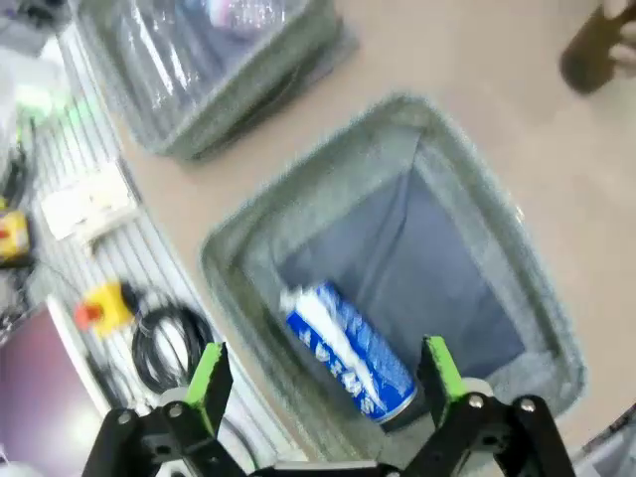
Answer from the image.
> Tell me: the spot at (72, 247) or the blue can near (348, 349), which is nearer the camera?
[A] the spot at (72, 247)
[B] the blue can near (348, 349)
[B]
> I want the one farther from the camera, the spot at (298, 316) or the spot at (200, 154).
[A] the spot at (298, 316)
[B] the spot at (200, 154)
[B]
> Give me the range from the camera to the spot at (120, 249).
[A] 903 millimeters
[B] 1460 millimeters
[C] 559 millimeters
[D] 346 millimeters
[C]
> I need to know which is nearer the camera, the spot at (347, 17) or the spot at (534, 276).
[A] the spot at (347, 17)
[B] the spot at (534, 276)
[B]
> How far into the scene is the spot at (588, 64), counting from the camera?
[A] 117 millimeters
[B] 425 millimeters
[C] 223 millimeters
[C]
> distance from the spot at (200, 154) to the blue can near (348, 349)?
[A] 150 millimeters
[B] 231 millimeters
[B]
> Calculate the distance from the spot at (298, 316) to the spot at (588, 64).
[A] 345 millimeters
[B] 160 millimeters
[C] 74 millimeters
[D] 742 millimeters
[A]
